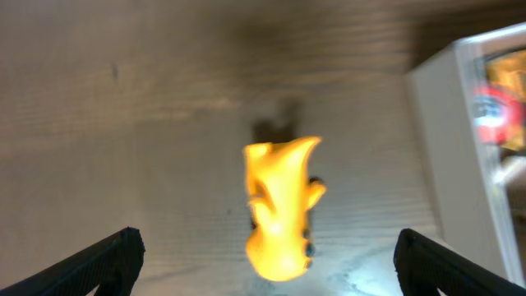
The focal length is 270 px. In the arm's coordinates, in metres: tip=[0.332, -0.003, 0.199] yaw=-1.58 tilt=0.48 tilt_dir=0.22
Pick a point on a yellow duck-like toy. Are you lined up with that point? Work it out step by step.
Yellow duck-like toy: pixel (283, 196)
Going straight down, the gripper lands at: (282, 187)
Gap right in the picture ~ 0.002 m
Gap up in the picture ~ -0.008 m
Picture right, in the arm's axes = (cos(yaw), sin(yaw)) = (cos(-1.58), sin(-1.58)) = (-0.009, -1.000)
Picture up, in the arm's axes = (-sin(yaw), cos(yaw)) = (1.000, -0.009)
Move = gap right * picture right + gap up * picture up = 0.002 * (-0.009, -1.000) + (-0.008) * (1.000, -0.009) = (-0.008, -0.002) m
Target = tip + move = (0.332, -0.003) + (-0.008, -0.002) = (0.324, -0.005) m
Length of the move = sqrt((-0.008)**2 + (-0.002)**2) = 0.008 m
Lined up (within 0.02 m)? 0.008 < 0.02, so yes
